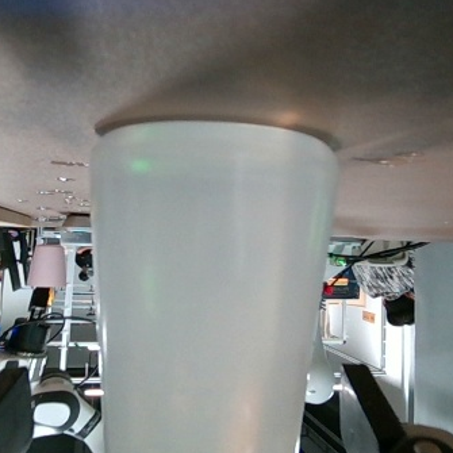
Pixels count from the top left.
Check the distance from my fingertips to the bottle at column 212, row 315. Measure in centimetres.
~5.0 centimetres
